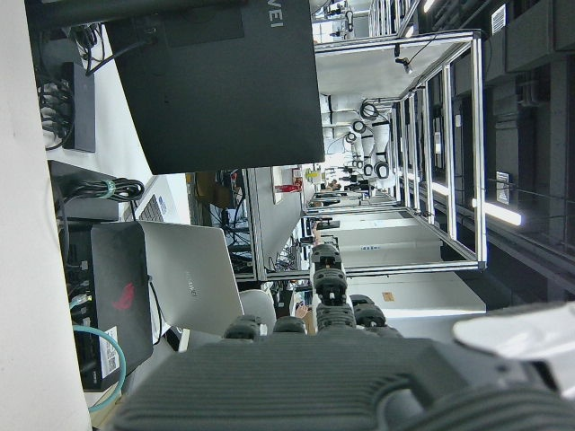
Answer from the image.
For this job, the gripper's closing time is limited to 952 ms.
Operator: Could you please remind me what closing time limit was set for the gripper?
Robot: The limit is 952 ms.
Operator: what is distance of the dark palm at pixel (x=341, y=385) to the camera
Answer in a sentence.
Robot: I'd say 3.1 inches.
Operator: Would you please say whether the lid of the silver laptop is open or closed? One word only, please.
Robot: Open
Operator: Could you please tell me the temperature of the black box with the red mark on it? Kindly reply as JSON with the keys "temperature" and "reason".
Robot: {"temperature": null, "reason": "I'm sorry, but the temperature can't be told from a photo."}
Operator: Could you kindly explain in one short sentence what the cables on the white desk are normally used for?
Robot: Cables like these are normally used to carry power or data between devices.
Operator: Depth estimate for pixel (x=106, y=116), please. Answer in a sentence.
Robot: Its depth is about 30.6 inches.
